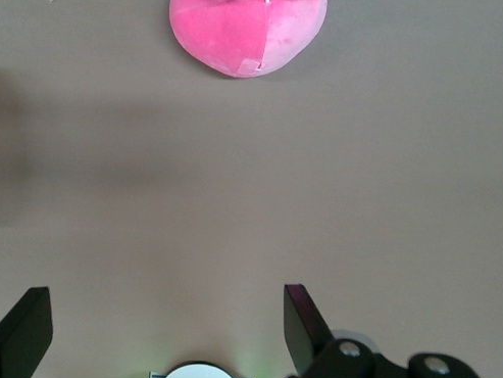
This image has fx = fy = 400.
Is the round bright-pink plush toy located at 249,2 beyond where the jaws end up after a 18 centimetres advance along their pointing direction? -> yes
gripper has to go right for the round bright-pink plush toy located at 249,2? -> yes
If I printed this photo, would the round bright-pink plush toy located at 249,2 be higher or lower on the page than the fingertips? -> higher
